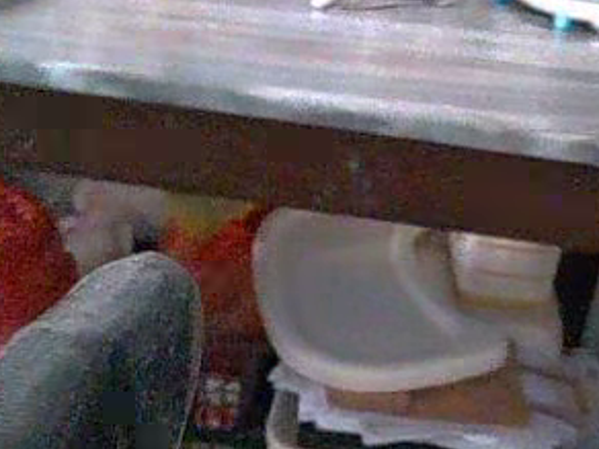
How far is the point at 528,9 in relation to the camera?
0.946 meters

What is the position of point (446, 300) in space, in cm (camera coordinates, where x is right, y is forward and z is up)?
(19.9, 110.7, -10.2)

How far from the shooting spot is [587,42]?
2.709ft

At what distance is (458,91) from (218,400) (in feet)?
2.508

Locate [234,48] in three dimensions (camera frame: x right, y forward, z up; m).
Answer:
(-0.047, 0.642, 0.133)

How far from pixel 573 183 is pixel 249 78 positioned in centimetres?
23.3

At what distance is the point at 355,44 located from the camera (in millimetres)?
700

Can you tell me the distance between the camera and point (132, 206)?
1.217 meters

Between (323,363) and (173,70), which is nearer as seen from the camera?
(173,70)

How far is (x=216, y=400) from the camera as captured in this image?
1.236 meters

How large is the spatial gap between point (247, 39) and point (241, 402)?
2.278 ft

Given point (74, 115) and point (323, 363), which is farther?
point (323, 363)

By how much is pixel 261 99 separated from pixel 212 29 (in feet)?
0.548

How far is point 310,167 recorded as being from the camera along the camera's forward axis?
59.5 centimetres

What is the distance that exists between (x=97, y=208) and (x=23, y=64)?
630mm

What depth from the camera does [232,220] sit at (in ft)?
3.941

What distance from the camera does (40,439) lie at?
67 millimetres

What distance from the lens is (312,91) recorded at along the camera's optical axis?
0.565 m

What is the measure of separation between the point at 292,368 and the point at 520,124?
1.790ft

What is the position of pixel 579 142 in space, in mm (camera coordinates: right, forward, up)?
(183, 529, 54)
